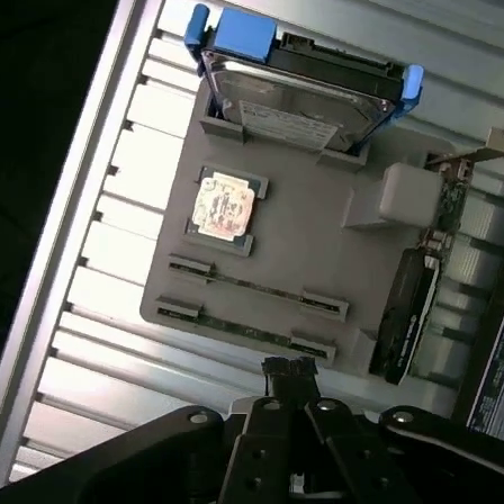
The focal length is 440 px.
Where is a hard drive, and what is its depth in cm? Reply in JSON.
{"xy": [296, 92], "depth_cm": 22.5}
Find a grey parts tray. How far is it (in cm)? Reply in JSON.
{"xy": [304, 284], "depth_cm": 35.9}
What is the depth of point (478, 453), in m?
0.087
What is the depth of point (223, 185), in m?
0.345
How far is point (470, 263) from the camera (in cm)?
37.2
